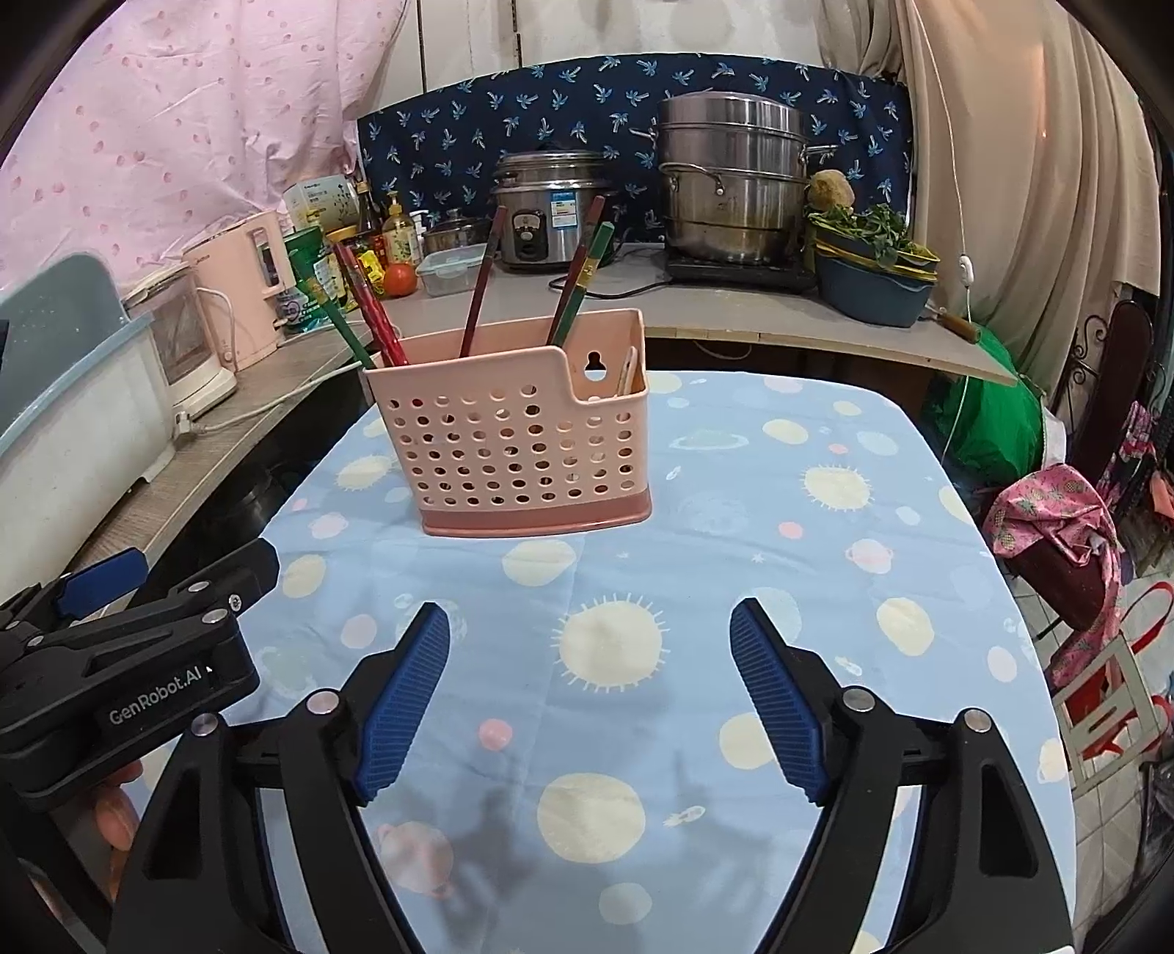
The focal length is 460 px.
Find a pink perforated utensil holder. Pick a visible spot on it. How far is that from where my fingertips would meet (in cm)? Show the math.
Where the fingertips would meet: at (594, 618), depth ≈ 12.9 cm
Pink perforated utensil holder: at (515, 439), depth ≈ 29.3 cm
Ahead = object depth - fingertip depth = 29.3 - 12.9 = 16.4 cm
Right of the fingertips ≈ -5.0 cm
Down from the fingertips ≈ -7.2 cm
Distance = √(ahead² + right² + down²) = √(16.4² + (-5.0)² + (-7.2)²) = 18.6 cm
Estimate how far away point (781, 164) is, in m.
0.57
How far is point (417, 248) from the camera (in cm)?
94.0
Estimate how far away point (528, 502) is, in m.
0.33
